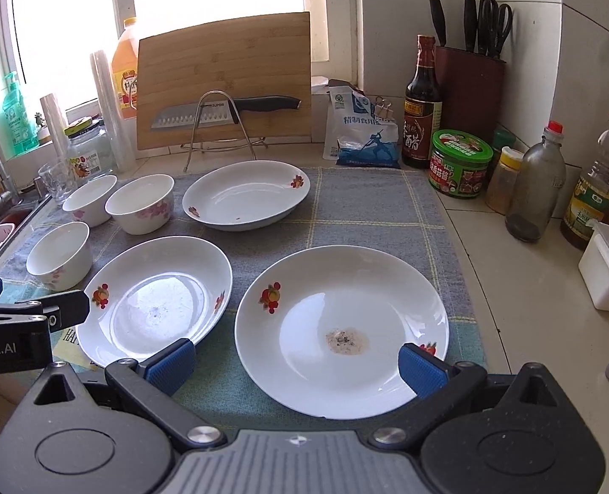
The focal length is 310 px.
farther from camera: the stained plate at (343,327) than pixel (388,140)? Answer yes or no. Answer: No
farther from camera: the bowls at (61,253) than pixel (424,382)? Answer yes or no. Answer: Yes
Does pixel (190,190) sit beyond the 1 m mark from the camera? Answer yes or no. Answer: No
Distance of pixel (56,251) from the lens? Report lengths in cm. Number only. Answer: 36.6
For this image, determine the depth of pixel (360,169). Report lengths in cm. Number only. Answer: 52.4
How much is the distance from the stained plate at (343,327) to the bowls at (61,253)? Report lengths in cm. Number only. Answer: 41.8
